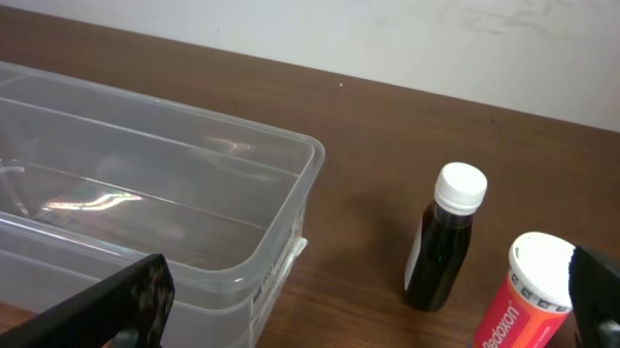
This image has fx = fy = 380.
[request] Please estimate how far the black bottle at (444, 235) lies ahead of the gripper tips along its pointing axis. Answer in a sentence.
[reply] Measured along the approach axis, the fingertips are short of the black bottle at (444, 235) by 123 millimetres.
[request] State whether the black bottle at (444, 235) appears left or right of the gripper. Answer in a sentence.
[reply] Aligning the TCP with the black bottle at (444, 235) requires a shift to the right.
